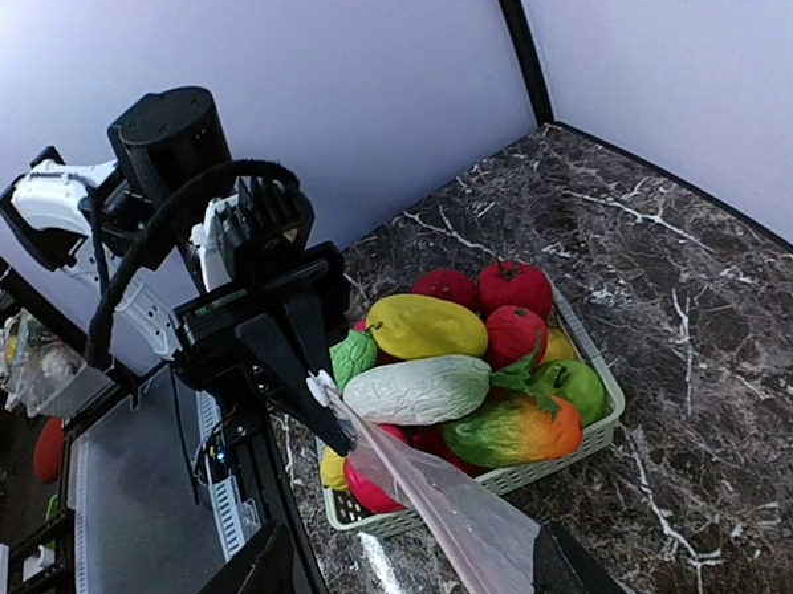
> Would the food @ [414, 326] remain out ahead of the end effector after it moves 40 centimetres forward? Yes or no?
no
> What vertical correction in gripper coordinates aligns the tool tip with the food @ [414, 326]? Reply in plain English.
In the tool frame, the vertical correction needed to align with the food @ [414, 326] is 8.8 centimetres down.
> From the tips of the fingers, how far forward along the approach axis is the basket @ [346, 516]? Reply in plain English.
Along the tool axis, the basket @ [346, 516] sits beyond the tool tip by 22.1 centimetres.
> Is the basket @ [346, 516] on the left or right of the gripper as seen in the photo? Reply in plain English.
Relative to the gripper, the basket @ [346, 516] is on the left.
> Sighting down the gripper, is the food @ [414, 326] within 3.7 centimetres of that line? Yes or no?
no
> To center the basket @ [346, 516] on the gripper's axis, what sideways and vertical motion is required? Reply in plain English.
To center the basket @ [346, 516] on the tool axis, the gripper moves 6.4 centimetres to the left and 26.3 centimetres down.
